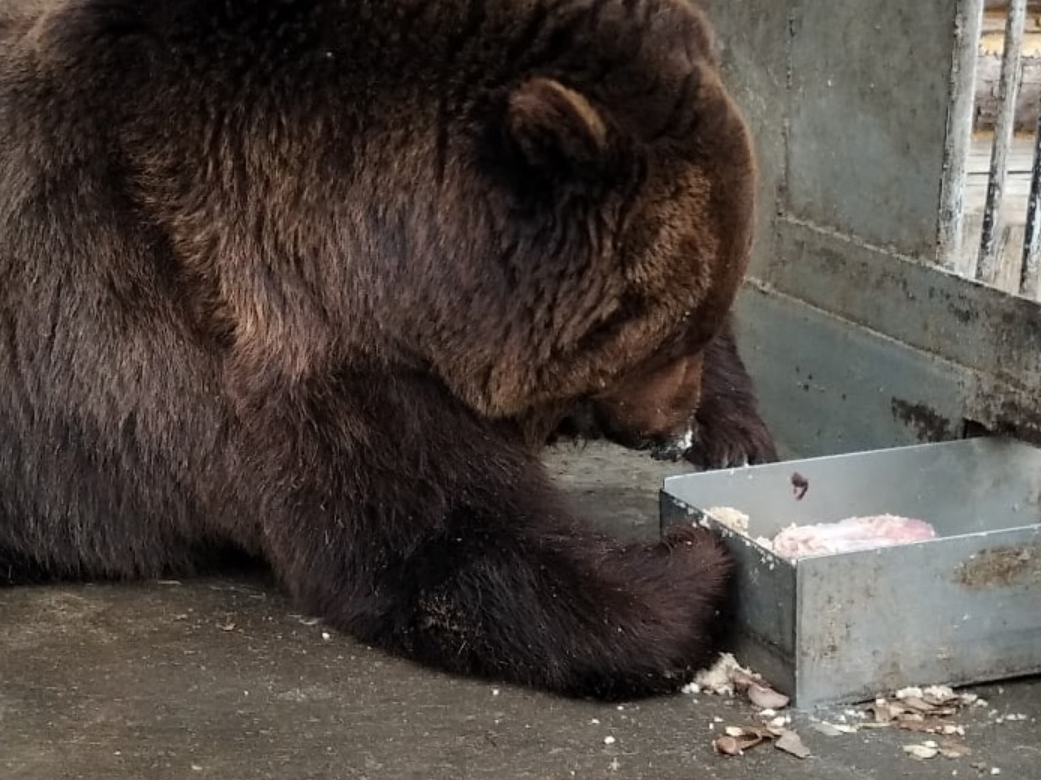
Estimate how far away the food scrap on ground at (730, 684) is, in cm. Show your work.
Edge pixels: (694, 677), (789, 701)
Actual span ≈ 18.2 cm
Apparent span = sqrt((789 - 694)^2 + (701 - 677)^2) = 98 px
Focal length ≈ 1890 px
Depth = focal length * actual span / apparent span = 1890 * 18.2 / 98 = 351.0 cm
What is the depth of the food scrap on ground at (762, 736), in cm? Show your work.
Edge pixels: (713, 745), (808, 747)
Actual span ≈ 16.8 cm
Apparent span = sqrt((808 - 713)^2 + (747 - 745)^2) = 95 px
Depth = focal length * actual span / apparent span = 1890 * 16.8 / 95 = 334.2 cm
